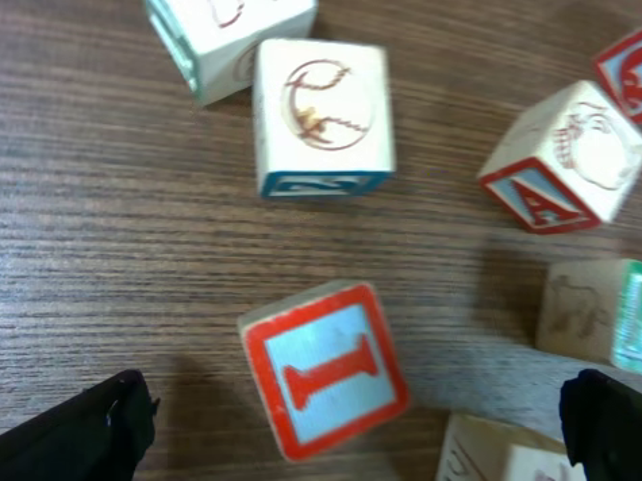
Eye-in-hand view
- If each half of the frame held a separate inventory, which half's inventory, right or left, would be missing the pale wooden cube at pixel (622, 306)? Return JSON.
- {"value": "left"}
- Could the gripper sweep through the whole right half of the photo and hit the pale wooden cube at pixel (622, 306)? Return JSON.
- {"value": "yes"}
